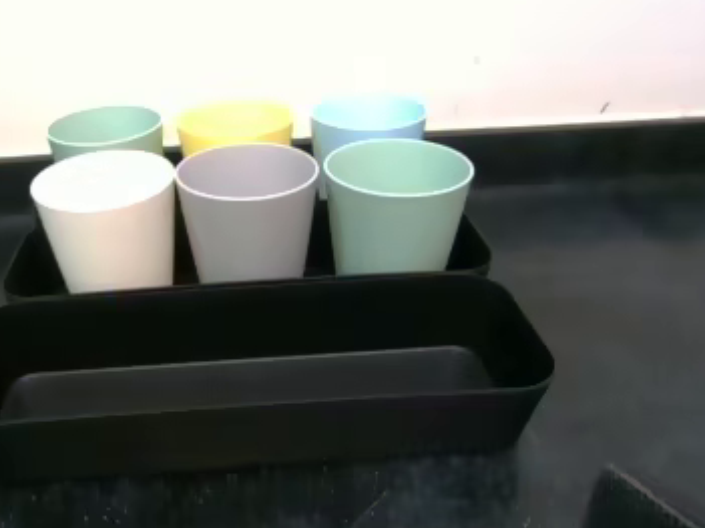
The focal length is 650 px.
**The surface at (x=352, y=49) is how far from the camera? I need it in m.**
0.483

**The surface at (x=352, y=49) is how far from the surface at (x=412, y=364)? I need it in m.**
0.251

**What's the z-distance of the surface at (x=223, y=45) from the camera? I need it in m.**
0.466

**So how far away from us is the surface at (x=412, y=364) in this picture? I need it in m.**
0.346

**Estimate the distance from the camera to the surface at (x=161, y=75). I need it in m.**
0.470

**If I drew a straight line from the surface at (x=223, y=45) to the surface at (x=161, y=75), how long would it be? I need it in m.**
0.051

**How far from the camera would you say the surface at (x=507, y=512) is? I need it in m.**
0.272

